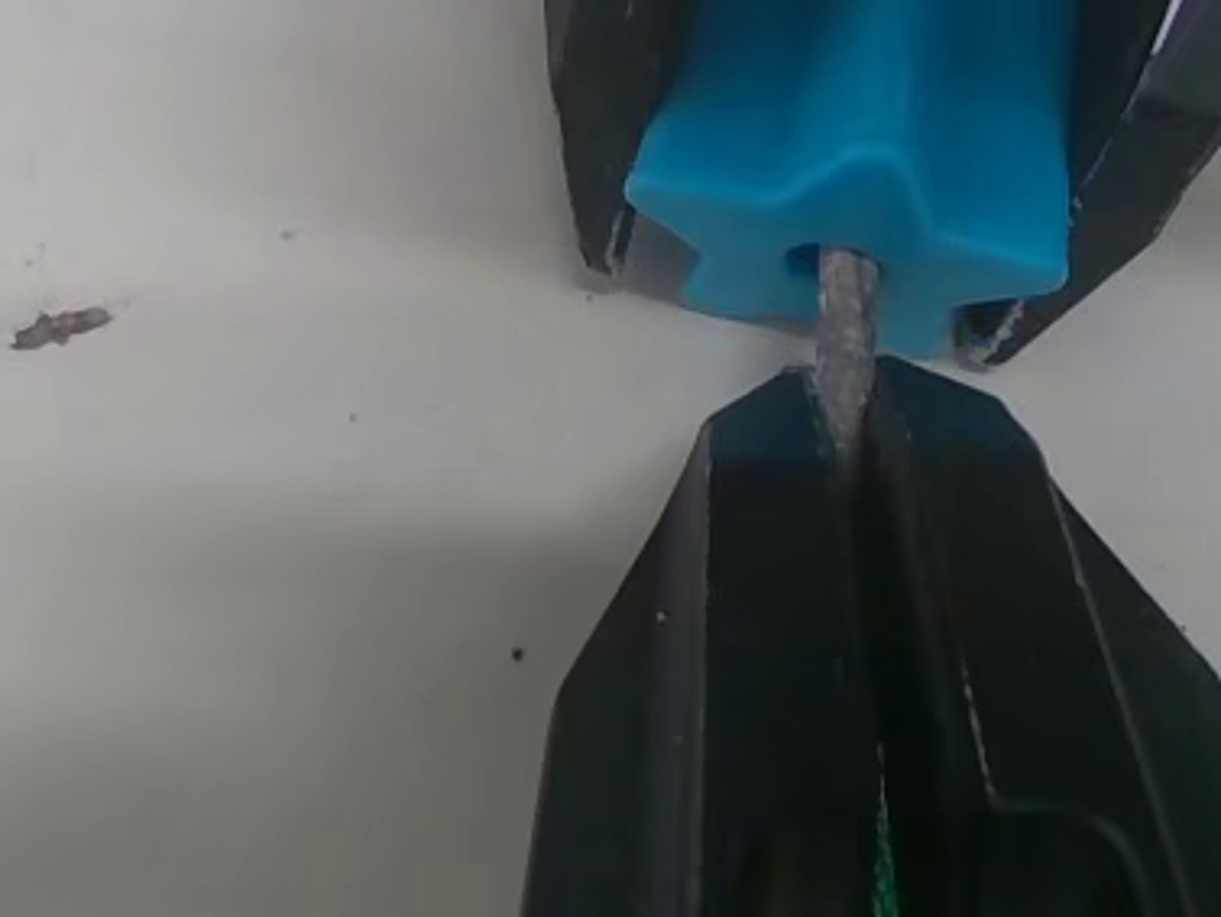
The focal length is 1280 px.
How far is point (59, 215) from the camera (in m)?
0.105
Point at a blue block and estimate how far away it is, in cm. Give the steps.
Position in the image: (872, 85)
Edge pixels: (670, 90), (1065, 100)
Span in the image = sqrt((1065 - 670)**2 + (100 - 90)**2) = 395 px
Actual span ~ 2.9 cm
Depth = focal length * actual span / span in the image = 1280 * 2.9 / 395 = 9.4 cm
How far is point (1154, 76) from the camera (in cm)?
8.6
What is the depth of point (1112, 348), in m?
0.110
